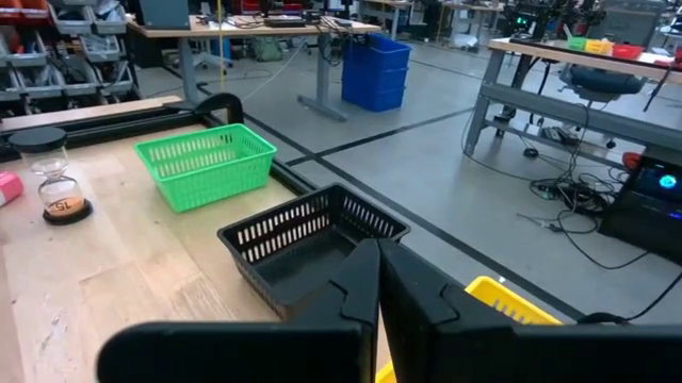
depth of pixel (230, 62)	437.2cm.
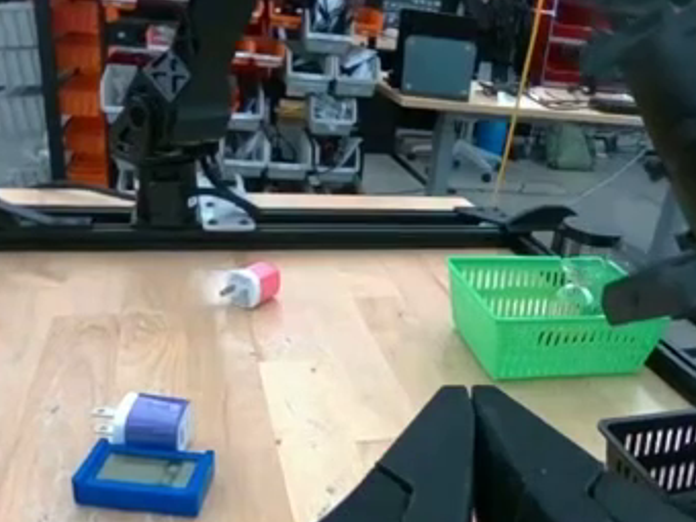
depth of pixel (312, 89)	220.6cm.
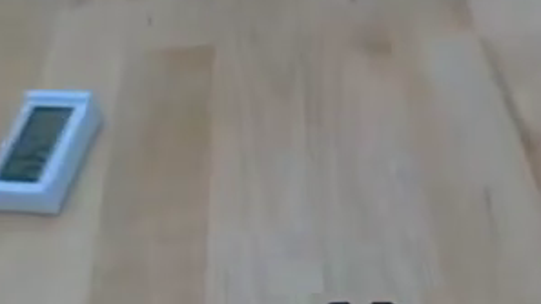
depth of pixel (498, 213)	23.6cm.
